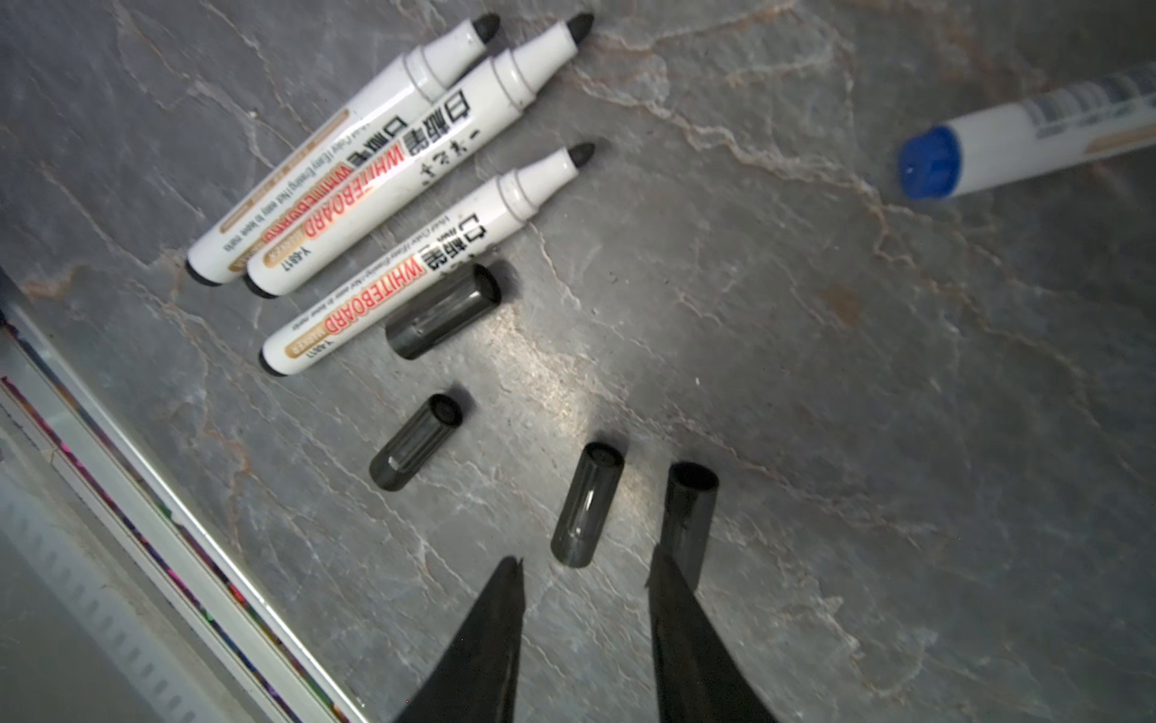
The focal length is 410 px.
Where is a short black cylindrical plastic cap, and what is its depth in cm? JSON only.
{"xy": [435, 420], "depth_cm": 12.4}
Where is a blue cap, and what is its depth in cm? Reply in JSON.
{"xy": [929, 156], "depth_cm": 8.1}
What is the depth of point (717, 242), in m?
0.105
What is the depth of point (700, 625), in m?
0.070
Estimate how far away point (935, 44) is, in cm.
8.6
